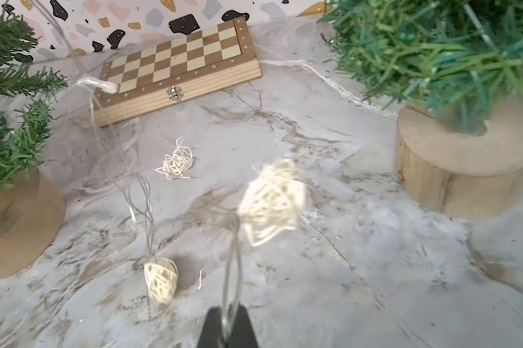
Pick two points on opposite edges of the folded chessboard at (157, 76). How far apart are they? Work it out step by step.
Physical size ≈ 24.1 cm
Opposite edges: (91, 98), (253, 46)
Size in the image = √((253 - 91)² + (98 - 46)²) = 170 px
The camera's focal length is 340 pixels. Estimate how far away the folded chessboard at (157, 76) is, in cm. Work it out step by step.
Depth = focal length × physical size / size in the image = 340 × 24.1 / 170 = 48.2 cm
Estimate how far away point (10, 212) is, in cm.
34.7
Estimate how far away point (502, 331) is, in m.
0.21
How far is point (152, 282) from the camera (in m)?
0.29
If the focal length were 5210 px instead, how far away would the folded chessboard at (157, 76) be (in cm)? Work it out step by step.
Depth = focal length × physical size / size in the image = 5210 × 24.1 / 170 = 738.6 cm
